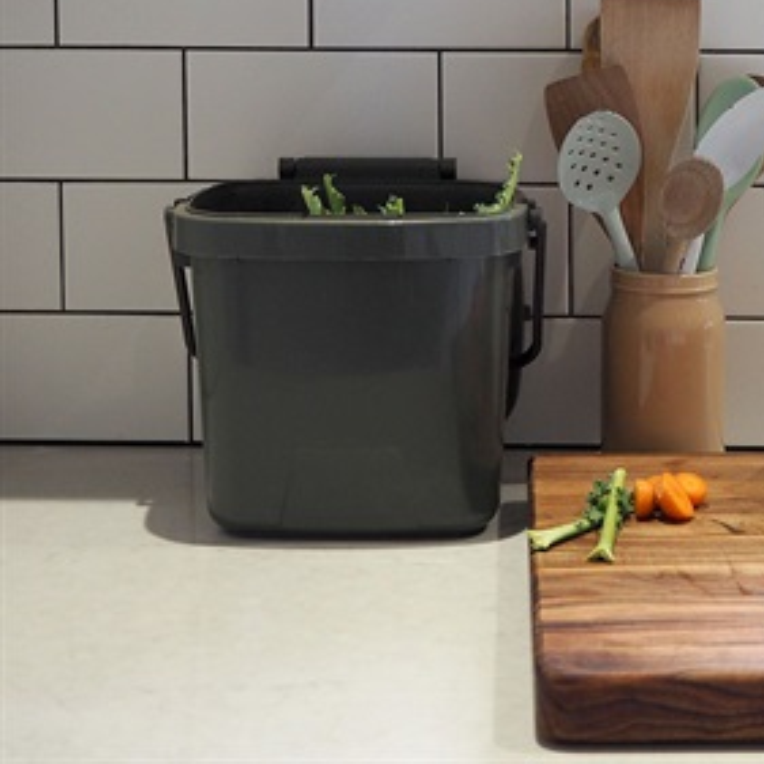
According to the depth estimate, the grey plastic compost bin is 7 feet from the camera.
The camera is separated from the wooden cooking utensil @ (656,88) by 7 feet.
